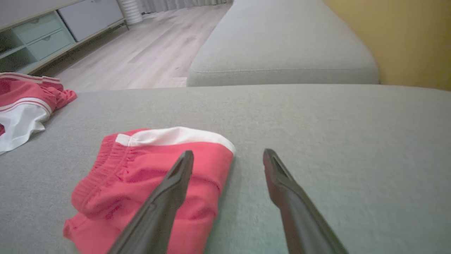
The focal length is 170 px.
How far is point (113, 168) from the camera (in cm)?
16.8
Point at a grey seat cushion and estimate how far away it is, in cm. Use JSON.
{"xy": [280, 41], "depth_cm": 51.5}
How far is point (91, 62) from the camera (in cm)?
177.3
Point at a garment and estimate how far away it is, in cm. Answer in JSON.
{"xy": [140, 152], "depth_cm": 18.8}
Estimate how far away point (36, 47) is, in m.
1.466
